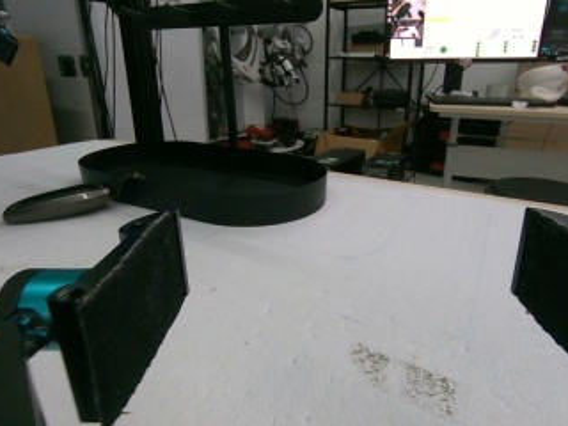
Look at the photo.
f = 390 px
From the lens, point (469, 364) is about 177 mm away.
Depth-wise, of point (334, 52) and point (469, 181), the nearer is point (469, 181).
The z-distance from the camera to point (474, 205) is 380 mm.
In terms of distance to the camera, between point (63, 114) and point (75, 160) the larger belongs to point (63, 114).
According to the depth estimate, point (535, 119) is 1169 mm from the camera.
